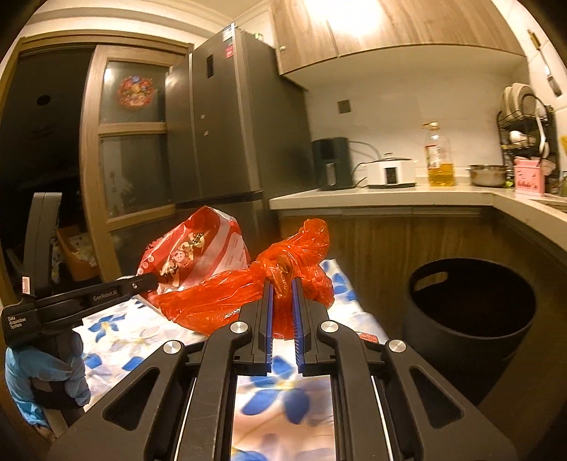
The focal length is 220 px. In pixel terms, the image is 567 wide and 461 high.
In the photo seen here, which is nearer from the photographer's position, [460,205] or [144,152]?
[460,205]

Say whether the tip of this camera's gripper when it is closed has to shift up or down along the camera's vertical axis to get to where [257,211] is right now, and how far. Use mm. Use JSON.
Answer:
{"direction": "up", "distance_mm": 127}

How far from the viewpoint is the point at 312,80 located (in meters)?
1.17

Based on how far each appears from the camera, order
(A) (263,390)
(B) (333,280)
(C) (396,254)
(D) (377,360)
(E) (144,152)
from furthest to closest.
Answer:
(E) (144,152), (C) (396,254), (B) (333,280), (A) (263,390), (D) (377,360)

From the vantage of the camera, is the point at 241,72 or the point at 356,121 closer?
the point at 241,72

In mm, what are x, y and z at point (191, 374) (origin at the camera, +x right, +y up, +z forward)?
(-32, -51, 61)

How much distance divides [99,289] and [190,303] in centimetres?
7.3

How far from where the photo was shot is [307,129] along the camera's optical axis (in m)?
1.39

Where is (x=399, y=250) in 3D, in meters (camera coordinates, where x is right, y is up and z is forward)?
(0.471, -0.076, 0.789)

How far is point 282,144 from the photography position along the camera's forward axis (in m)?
1.14

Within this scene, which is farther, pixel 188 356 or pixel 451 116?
pixel 451 116

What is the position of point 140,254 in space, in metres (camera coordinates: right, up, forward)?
(-0.927, -0.145, 1.215)

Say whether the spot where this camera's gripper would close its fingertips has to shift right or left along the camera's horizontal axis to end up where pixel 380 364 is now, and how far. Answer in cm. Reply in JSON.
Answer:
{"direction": "right", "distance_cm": 3.4}

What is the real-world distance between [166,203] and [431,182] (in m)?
1.68

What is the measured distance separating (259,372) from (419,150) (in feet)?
4.64

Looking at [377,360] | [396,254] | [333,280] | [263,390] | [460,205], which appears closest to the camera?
[377,360]

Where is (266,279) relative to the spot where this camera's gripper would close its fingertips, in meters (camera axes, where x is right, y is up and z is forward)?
(-0.011, 0.008, 0.001)

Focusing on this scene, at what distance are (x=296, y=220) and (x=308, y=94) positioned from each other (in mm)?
1001

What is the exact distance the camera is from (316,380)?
21.8 centimetres

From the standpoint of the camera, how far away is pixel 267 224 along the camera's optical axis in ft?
3.41

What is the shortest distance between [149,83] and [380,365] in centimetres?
183.6

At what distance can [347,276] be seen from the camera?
948 mm

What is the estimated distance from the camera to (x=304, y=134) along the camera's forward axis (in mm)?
1357

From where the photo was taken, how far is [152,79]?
1116 millimetres

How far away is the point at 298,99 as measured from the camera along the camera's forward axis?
1282mm

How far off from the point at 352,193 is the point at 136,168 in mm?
1320

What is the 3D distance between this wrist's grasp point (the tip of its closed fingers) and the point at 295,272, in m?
0.01
